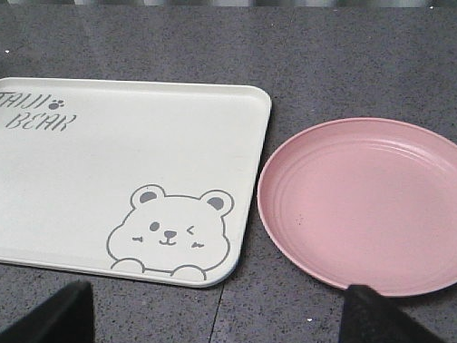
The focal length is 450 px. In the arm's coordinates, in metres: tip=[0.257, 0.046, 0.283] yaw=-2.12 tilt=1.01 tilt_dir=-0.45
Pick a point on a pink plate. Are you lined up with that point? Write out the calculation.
Pink plate: pixel (373, 201)
Spot straight below the gripper: below the image
Offset right in the image: about 0.109 m
Offset up in the image: about 0.201 m
Image right, in the arm's axes = (cos(yaw), sin(yaw)) = (cos(-2.12), sin(-2.12)) = (-0.522, -0.853)
Image up, in the arm's axes = (-sin(yaw), cos(yaw)) = (0.853, -0.522)
Move = offset right * image right + offset up * image up = 0.109 * (-0.522, -0.853) + 0.201 * (0.853, -0.522) = (0.115, -0.198) m
Target = tip + move = (0.257, 0.046) + (0.115, -0.198) = (0.372, -0.152) m
Distance to move = sqrt(0.115^2 + (-0.198)^2) = 0.229 m
Lined up (within 0.02 m)? 0.229 >= 0.02, so no
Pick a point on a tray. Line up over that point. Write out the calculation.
Tray: pixel (119, 179)
Spot straight below the gripper: below the image
Offset right in the image: about -0.135 m
Offset up in the image: about 0.249 m
Image right, in the arm's axes = (cos(yaw), sin(yaw)) = (cos(-2.12), sin(-2.12)) = (-0.522, -0.853)
Image up, in the arm's axes = (-sin(yaw), cos(yaw)) = (0.853, -0.522)
Move = offset right * image right + offset up * image up = -0.135 * (-0.522, -0.853) + 0.249 * (0.853, -0.522) = (0.283, -0.015) m
Target = tip + move = (0.257, 0.046) + (0.283, -0.015) = (0.540, 0.031) m
Distance to move = sqrt(0.283^2 + (-0.015)^2) = 0.283 m
Lined up to begin with (within 0.02 m)? 0.283 >= 0.02, so no
